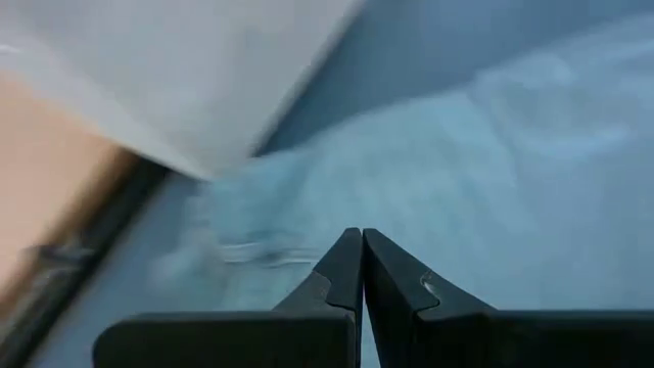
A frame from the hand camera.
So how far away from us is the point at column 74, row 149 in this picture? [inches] It's roughly 16.7 in from the lens.
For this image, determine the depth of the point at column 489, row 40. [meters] 0.365 m from the camera.
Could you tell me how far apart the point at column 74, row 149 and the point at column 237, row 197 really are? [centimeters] Roughly 26.1 cm.
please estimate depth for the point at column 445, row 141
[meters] The depth is 0.314 m.
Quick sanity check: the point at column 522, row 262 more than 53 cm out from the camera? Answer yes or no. no
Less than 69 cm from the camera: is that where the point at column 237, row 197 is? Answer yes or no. yes
